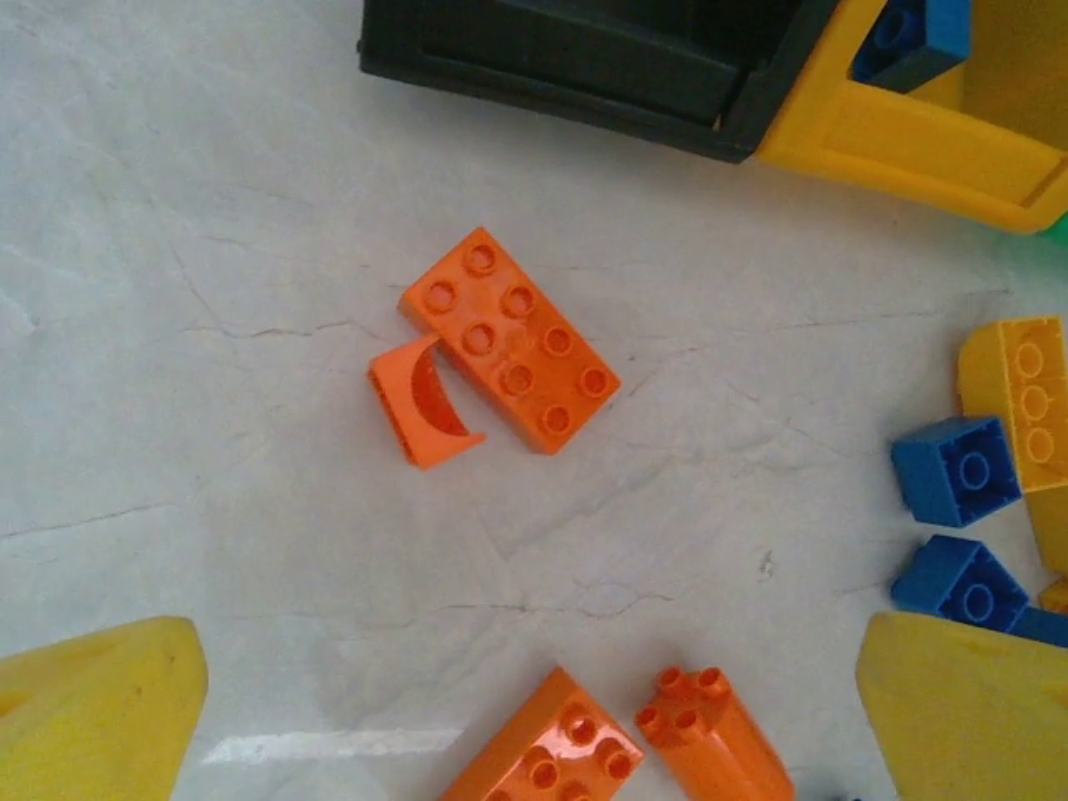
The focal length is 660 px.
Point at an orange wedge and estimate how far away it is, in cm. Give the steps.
Location: (710, 741)
Edges: (672, 772), (752, 719)
Span in pixels = sqrt((752 - 672)^2 + (772 - 719)^2) = 96 px
Actual span: about 2.9 cm
Depth = focal length * actual span / span in pixels = 660 * 2.9 / 96 = 19.9 cm
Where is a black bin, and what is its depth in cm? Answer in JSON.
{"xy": [568, 69], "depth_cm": 18.2}
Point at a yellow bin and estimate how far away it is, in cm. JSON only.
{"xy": [901, 141], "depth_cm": 20.3}
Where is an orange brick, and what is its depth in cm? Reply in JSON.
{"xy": [543, 760], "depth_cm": 18.2}
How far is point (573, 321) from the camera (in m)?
0.21
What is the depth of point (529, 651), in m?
0.21
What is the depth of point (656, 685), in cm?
21.7
